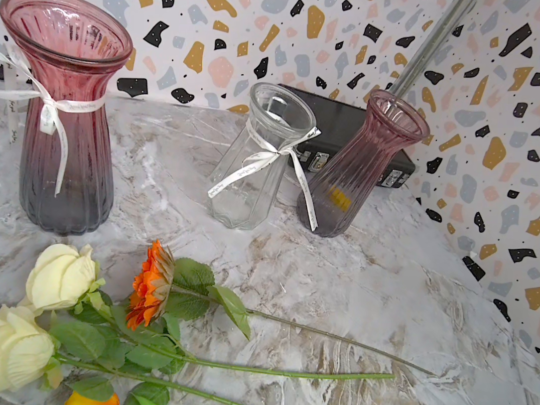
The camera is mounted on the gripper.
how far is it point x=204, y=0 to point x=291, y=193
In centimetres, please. 33.5 centimeters
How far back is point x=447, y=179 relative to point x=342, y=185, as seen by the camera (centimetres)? 31.8 centimeters
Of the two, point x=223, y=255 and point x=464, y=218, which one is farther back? point x=464, y=218
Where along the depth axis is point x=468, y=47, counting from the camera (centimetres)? 84.3 centimeters
